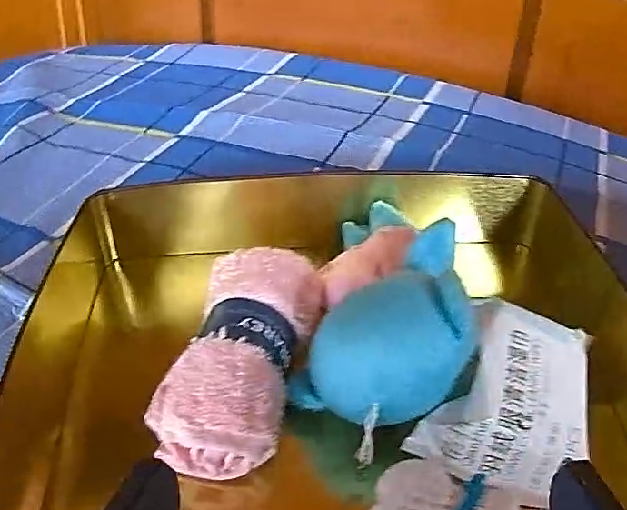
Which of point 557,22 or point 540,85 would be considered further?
point 540,85

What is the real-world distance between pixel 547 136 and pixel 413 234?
10.58 inches

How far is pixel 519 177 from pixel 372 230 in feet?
0.32

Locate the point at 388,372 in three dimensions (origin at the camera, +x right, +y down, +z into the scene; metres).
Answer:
(0.028, 0.044, 0.205)

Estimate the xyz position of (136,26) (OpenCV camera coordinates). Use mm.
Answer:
(-253, -326, 722)

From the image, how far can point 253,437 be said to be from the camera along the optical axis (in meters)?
0.20

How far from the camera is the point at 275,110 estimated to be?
499mm

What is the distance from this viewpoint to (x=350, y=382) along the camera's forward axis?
8.27 inches

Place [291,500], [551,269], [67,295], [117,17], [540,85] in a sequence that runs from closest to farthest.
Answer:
[291,500] < [67,295] < [551,269] < [540,85] < [117,17]

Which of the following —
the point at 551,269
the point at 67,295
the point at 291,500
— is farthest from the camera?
the point at 551,269

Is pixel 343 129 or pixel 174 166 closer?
pixel 174 166

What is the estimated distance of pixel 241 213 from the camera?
327 millimetres

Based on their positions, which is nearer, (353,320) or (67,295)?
(353,320)

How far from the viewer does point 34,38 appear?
4.220ft

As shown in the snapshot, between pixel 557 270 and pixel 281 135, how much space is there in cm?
25.3

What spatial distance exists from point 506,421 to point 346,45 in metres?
0.52

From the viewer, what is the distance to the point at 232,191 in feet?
1.05

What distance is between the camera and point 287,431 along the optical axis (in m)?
0.24

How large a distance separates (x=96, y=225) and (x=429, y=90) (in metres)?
0.36

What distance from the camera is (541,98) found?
54.5 cm

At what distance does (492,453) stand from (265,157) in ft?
0.97

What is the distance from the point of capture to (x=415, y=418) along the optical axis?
0.22 meters

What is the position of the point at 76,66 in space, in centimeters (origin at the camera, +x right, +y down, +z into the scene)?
(-30.0, -24.1, 63.5)
